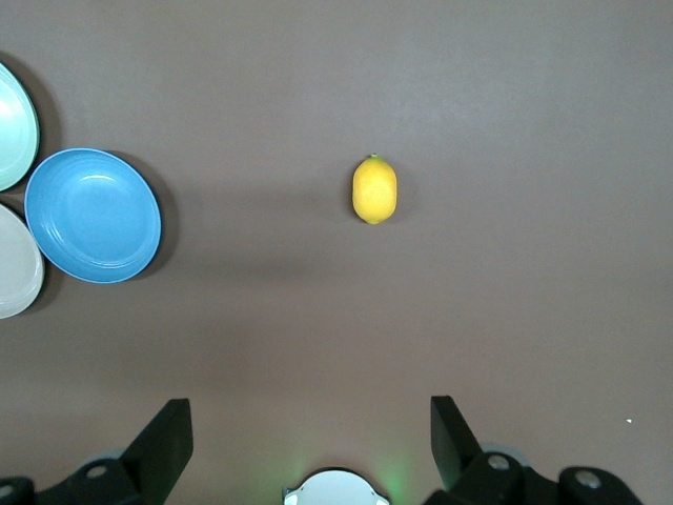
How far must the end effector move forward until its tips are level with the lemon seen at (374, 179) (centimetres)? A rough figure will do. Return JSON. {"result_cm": 37}
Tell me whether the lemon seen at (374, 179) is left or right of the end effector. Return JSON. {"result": "right"}
